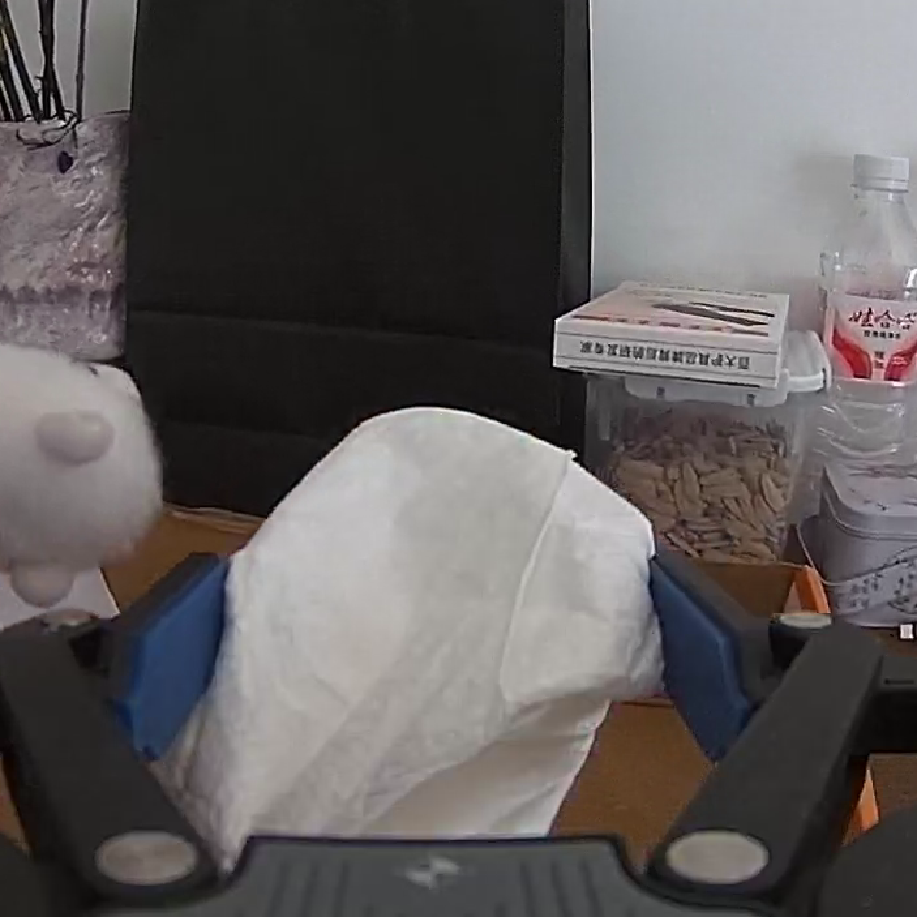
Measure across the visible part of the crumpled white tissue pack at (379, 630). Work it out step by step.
Physical size ~ 5.6 cm
Edges: (221, 644), (652, 607)
Size in the image = sqrt((652 - 221)**2 + (644 - 607)**2) = 433 px
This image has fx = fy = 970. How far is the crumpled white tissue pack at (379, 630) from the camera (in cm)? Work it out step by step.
Depth = focal length * physical size / size in the image = 970 * 5.6 / 433 = 12.5 cm
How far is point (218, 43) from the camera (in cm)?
49.9
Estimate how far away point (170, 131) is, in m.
0.513
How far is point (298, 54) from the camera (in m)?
0.487
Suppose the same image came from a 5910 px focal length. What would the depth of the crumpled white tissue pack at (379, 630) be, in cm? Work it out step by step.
Depth = focal length * physical size / size in the image = 5910 * 5.6 / 433 = 76.4 cm
